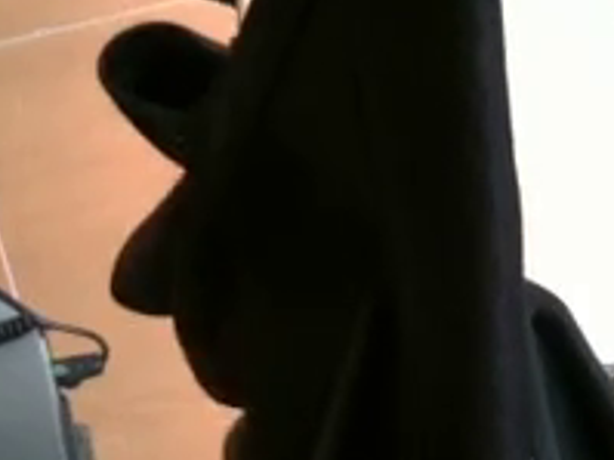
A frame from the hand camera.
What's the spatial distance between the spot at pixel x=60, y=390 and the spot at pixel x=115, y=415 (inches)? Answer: 8.3 inches.
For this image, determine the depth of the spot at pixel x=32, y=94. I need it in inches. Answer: 48.7 inches.
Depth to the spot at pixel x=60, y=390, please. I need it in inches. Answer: 39.0 inches.
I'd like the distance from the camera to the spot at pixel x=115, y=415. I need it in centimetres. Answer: 119.2 centimetres.
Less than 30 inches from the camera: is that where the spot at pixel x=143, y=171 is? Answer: Nope.
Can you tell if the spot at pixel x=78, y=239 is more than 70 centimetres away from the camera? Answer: Yep.
